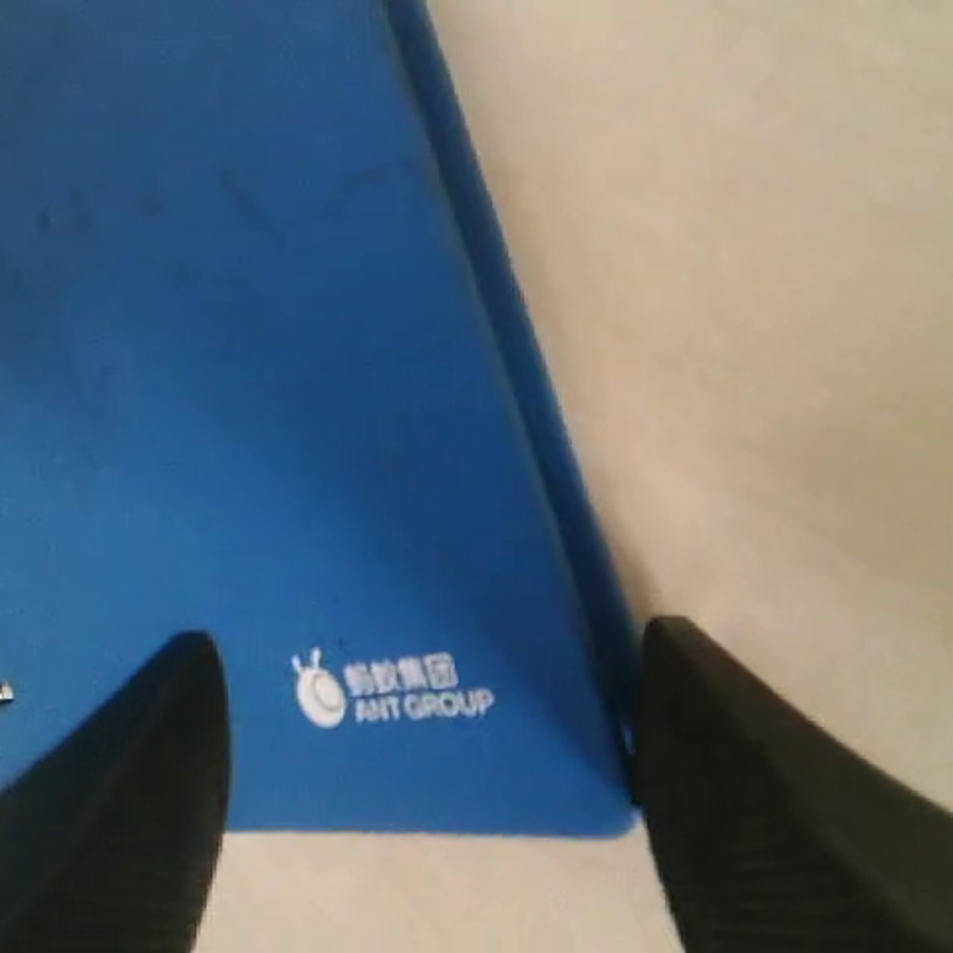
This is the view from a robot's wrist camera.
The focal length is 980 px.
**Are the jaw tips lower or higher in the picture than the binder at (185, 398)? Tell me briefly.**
In the picture, the jaw tips appear lower than the binder at (185, 398).

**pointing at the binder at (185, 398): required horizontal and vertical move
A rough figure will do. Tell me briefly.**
3 centimeters to the left and 2 centimeters up, then it's aligned.

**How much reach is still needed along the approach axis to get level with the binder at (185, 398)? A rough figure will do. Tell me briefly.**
Around 4 centimeters forward.

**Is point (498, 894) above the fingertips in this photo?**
No.

